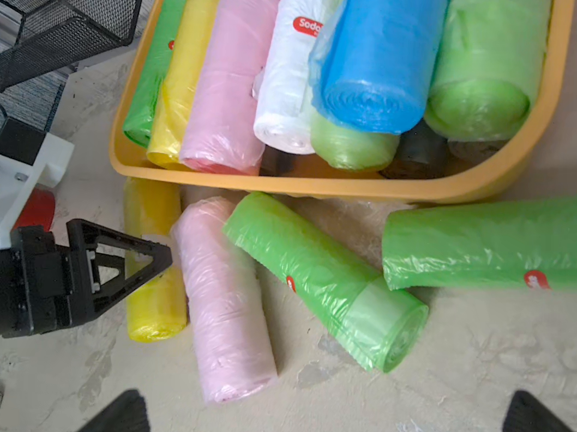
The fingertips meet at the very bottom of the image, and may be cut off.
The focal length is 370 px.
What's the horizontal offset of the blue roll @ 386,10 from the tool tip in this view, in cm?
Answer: right by 2.3 cm
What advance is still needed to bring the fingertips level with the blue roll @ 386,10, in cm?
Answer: about 10.2 cm
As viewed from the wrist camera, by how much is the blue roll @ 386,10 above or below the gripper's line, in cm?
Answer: up by 8.9 cm
